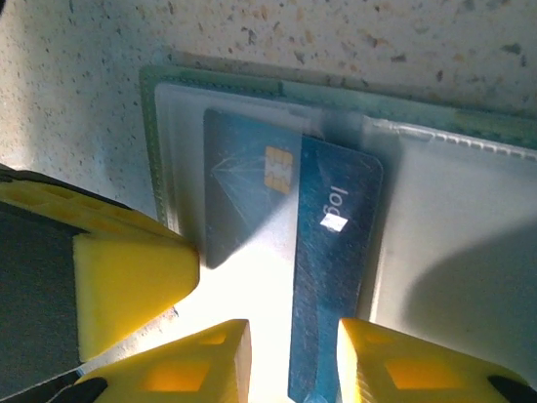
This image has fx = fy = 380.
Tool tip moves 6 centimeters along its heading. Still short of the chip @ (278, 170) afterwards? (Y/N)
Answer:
N.
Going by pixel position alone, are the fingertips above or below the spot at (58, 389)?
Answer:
Above.
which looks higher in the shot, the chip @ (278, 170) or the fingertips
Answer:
The chip @ (278, 170).
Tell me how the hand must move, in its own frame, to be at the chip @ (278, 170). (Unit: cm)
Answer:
Left by 0.4 centimeters, up by 3.3 centimeters, forward by 2.8 centimeters.
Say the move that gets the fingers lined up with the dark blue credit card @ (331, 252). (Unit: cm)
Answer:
Right by 1.0 centimeters, up by 1.5 centimeters.
